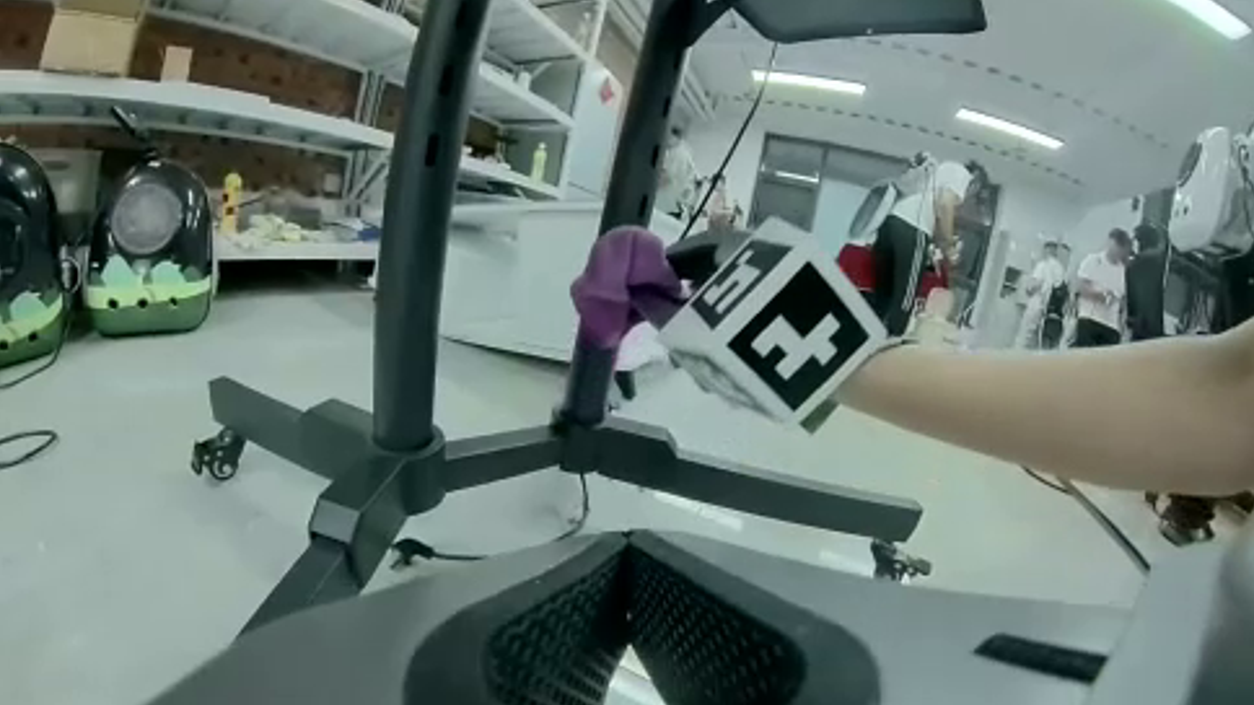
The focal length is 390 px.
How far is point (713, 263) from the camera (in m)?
0.290
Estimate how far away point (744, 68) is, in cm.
421.7
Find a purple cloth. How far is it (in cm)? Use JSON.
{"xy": [625, 283], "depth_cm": 30.7}
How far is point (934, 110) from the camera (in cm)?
363.0
